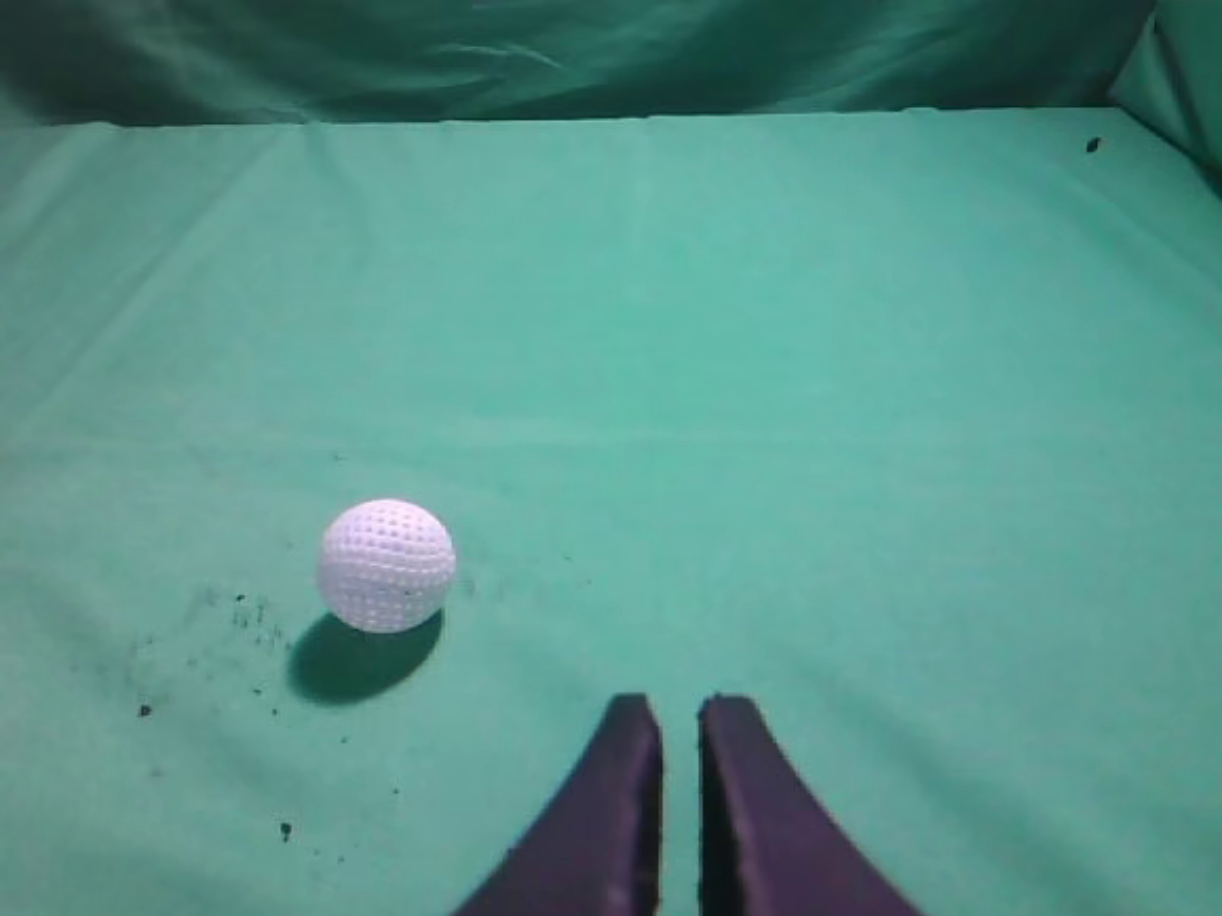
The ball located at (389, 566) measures 3.8 centimeters across.
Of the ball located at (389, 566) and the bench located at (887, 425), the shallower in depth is the ball.
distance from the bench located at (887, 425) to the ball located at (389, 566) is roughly 19.3 centimeters
